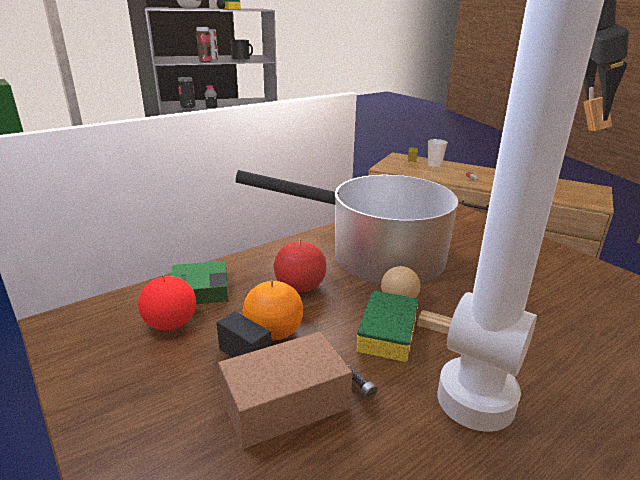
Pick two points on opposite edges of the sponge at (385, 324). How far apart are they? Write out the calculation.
True size: about 6.5 cm
Endpoints: (362, 320), (413, 330)
Size in the image = sqrt((413 - 362)^2 + (330 - 320)^2) = 52 px
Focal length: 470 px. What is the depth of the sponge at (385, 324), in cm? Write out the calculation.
Distance from the camera = focal length * true size / size in the image = 470 * 6.5 / 52 = 58.8 cm
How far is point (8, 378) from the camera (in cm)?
157.9
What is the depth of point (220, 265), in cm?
73.0
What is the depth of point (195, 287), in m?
0.674
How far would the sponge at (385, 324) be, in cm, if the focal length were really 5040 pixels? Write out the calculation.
Distance from the camera = focal length * true size / size in the image = 5040 * 6.5 / 52 = 630.0 cm
